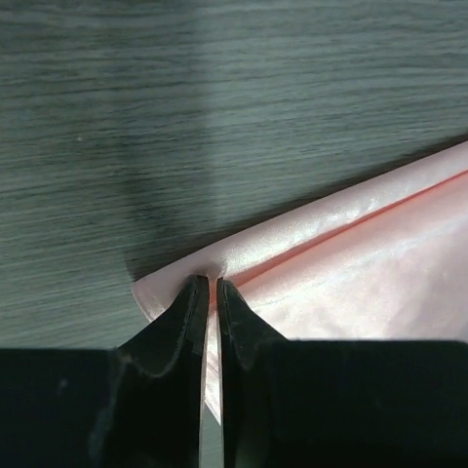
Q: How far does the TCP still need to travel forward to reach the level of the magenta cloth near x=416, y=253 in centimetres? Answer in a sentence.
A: For the fingertips to be even with the magenta cloth near x=416, y=253, the arm must advance 3.3 centimetres.
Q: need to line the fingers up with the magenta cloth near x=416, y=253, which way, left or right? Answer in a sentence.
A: In this image, the magenta cloth near x=416, y=253 sits on the gripper's right.
